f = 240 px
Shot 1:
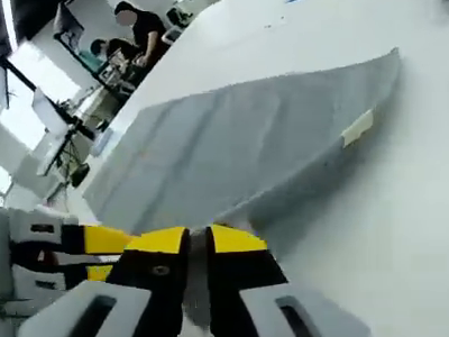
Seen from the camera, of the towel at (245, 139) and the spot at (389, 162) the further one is the towel at (245, 139).
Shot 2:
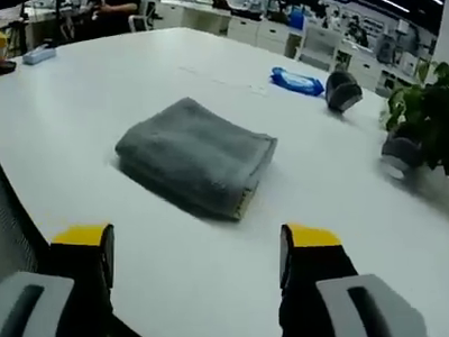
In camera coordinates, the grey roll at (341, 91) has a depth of 0.57 m.
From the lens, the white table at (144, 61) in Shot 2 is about 0.64 m away.
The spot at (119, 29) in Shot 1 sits 3.97 m from the camera.
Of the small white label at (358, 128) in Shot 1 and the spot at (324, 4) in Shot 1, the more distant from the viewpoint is the spot at (324, 4) in Shot 1.
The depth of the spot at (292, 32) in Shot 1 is 0.40 m.
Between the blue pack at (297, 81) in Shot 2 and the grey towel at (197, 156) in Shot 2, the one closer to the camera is the grey towel.
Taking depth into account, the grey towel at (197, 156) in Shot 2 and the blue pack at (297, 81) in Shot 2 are 0.55 m apart.
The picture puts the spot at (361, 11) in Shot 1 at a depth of 0.29 m.
